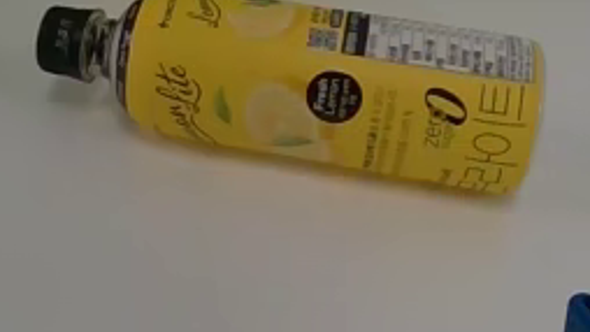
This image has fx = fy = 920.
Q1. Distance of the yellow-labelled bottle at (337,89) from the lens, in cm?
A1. around 34.9 centimeters

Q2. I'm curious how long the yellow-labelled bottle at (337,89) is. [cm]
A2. around 20.3 centimeters

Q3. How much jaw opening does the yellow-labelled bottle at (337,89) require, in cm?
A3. around 6.1 centimeters

